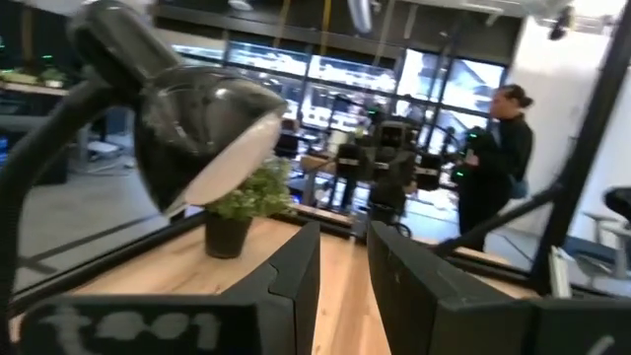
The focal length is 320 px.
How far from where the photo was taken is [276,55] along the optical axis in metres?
4.636

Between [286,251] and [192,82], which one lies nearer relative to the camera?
[286,251]

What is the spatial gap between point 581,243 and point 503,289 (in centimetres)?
336.6

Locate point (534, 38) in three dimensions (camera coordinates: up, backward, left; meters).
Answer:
(1.821, -4.052, -2.787)

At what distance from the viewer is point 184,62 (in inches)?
9.59

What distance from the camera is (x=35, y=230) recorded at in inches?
87.46

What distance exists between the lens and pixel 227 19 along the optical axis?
471.1cm

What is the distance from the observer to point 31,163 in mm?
222

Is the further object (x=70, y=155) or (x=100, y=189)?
(x=70, y=155)

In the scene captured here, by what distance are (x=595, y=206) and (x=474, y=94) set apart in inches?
77.37

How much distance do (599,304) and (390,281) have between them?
0.168 feet

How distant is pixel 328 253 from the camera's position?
66.4cm

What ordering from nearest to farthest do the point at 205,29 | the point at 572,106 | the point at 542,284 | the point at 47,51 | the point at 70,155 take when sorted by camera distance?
the point at 542,284, the point at 47,51, the point at 70,155, the point at 572,106, the point at 205,29

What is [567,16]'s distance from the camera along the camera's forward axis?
12.832ft

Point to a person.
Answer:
(498, 157)

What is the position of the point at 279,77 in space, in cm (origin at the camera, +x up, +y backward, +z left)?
(151.0, -465.9, 55.8)

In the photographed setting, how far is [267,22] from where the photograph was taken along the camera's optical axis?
15.159ft

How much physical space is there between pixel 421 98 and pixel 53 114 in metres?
4.678
